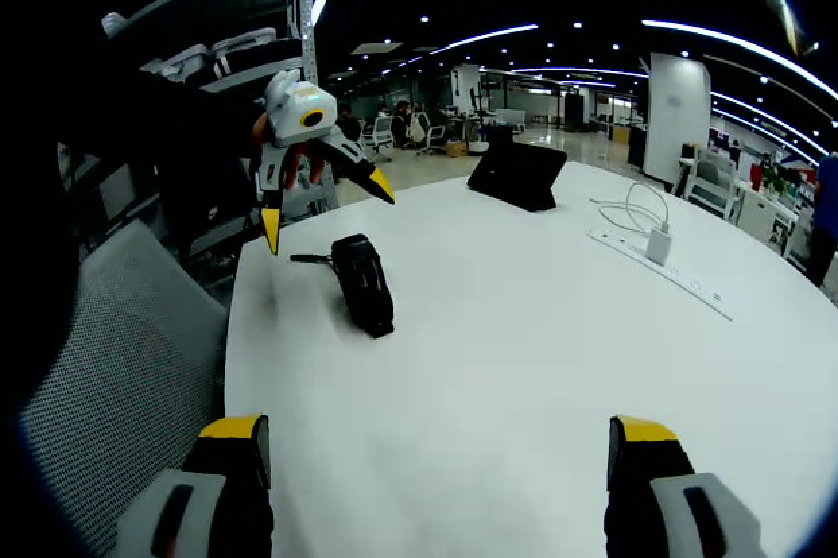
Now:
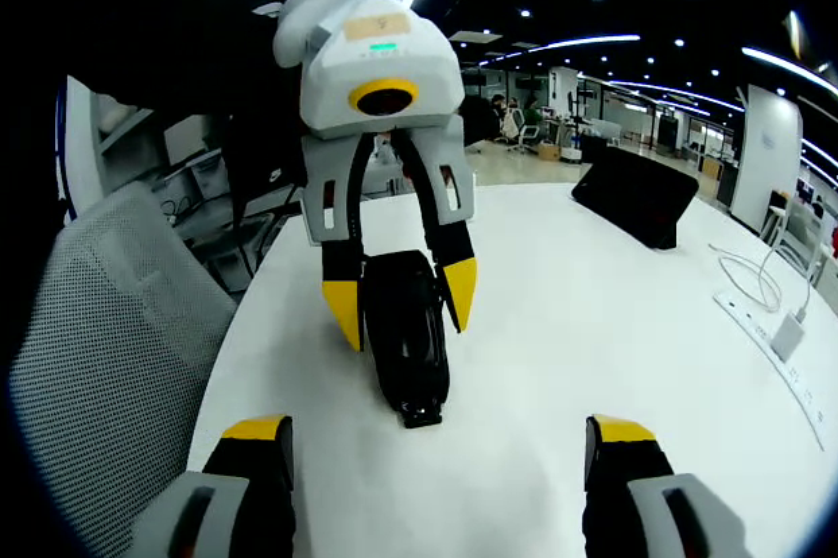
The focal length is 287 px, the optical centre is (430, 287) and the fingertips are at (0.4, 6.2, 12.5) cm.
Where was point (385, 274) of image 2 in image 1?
[343, 246]
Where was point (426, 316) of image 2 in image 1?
[372, 262]
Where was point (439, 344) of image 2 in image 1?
[380, 284]
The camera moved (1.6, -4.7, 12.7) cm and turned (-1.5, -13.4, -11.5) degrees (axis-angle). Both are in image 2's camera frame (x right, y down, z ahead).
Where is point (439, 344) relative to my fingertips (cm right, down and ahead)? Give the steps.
Same point in image 1: (380, 284)
Lens distortion: small
Corrected for the turn = (380, 284) rotated by (1.5, 13.4, 11.5) degrees = (450, 273)
Shift in y = 273 - 344 = -71 px
Pixels from centre = 273 - 287 = -14 px
Depth = (focal length * move down - pixels from centre * move ahead) / shift = (287 * (-4.7) - (-14) * 12.7) / (-71) = (-1348.9 - (-177.8)) / (-71) = -1171.1 / (-71) = 16.5 cm
Right of the camera = (x - centre x) * depth / focal length = (439 - 430) * 16.5 / 287 = 0.5 cm
Down from the camera = (y - centre y) * depth / focal length = (344 - 287) * 16.5 / 287 = 3.3 cm
Offset = (right, down, depth) - fingertips = (0.5, 3.3, 16.5) - (0.4, 6.2, 12.5) = (0.1, -2.9, 4.0) cm
Between the fingers? no
